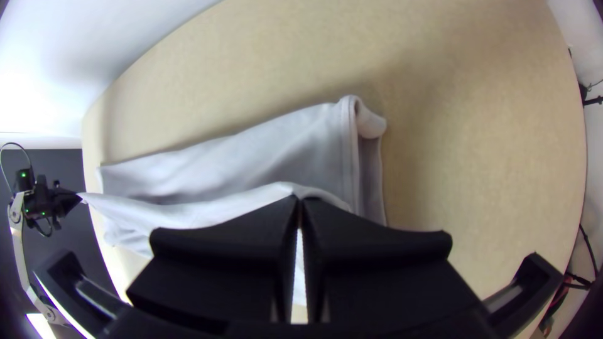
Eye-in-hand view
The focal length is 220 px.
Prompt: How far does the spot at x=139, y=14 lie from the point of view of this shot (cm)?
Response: It's 22 cm away.

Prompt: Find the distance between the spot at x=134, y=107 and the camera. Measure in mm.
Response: That's 292 mm.

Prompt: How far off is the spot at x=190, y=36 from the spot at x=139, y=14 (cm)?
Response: Approximately 12 cm.

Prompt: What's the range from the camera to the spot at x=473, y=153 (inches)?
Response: It's 5 in away.

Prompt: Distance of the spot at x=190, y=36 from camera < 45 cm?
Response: Yes

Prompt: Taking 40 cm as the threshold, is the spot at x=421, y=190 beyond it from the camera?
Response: No

